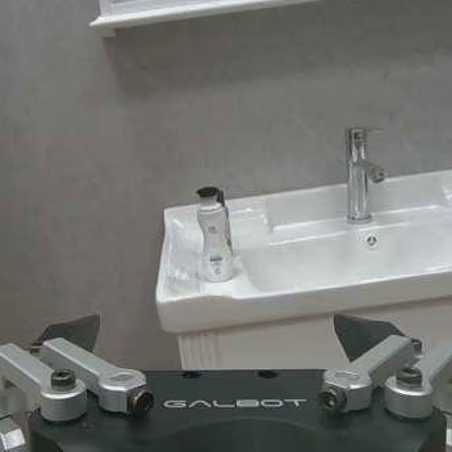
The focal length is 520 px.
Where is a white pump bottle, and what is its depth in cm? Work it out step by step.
Pixel: (216, 237)
Edge pixels: (213, 186), (217, 281)
Size in pixels = sqrt((217 - 213)^2 + (281 - 186)^2) = 95 px
Real size: about 14.5 cm
Distance from the camera = focal length * real size / size in pixels = 520 * 14.5 / 95 = 79.4 cm
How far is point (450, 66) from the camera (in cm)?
106.0
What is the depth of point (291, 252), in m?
0.994
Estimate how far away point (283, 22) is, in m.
1.034
